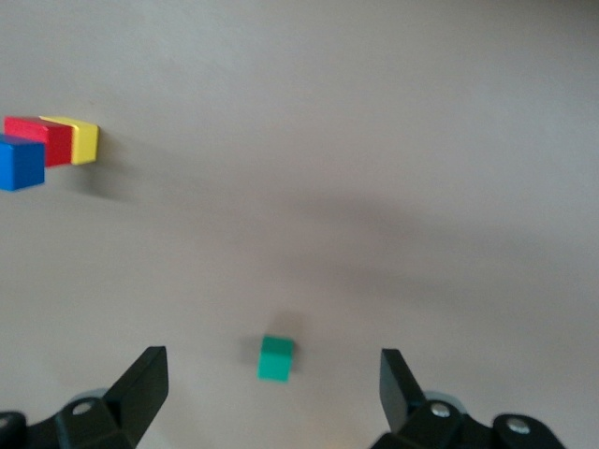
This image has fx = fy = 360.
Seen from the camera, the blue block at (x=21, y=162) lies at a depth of fifteen inches.
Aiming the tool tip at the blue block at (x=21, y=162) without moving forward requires eleven inches left and four inches up.
